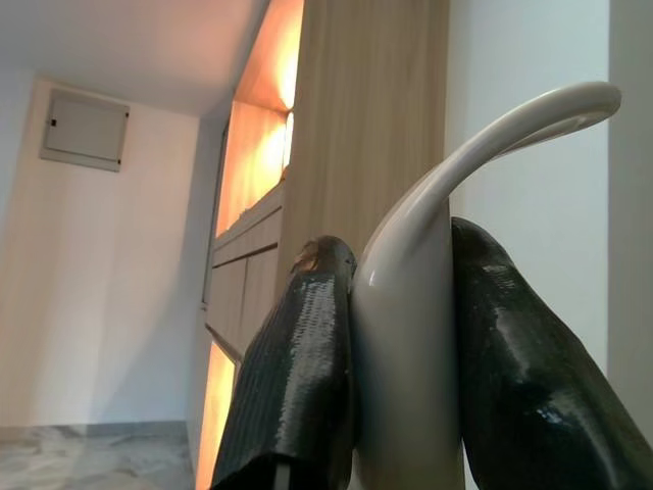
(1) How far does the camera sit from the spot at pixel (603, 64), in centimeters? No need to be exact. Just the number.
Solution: 78
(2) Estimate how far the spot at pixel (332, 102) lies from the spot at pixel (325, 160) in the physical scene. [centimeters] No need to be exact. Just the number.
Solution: 15
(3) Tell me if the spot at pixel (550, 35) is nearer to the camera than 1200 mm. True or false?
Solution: true
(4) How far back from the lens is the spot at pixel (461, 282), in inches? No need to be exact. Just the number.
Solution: 3
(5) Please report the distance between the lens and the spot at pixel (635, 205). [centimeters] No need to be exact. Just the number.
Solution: 78
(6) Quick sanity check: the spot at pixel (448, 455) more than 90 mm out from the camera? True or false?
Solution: false
